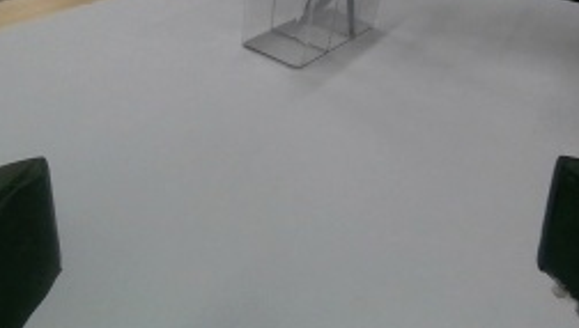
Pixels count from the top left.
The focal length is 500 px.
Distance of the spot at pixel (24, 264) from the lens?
Approximately 7.3 cm.
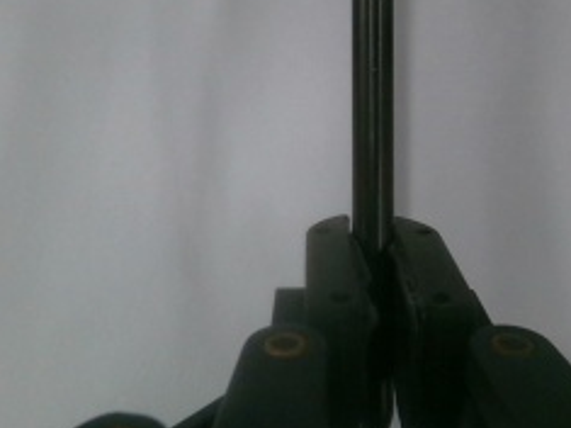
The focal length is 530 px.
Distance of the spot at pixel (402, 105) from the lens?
Approximately 16.2 cm.
